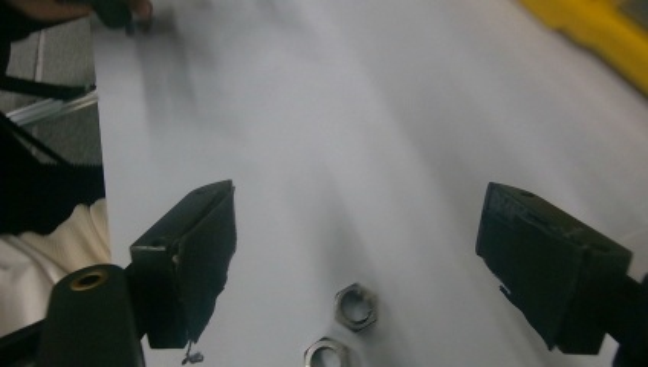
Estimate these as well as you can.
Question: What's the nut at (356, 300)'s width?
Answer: around 1.9 cm

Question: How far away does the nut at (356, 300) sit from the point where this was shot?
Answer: around 16.4 cm

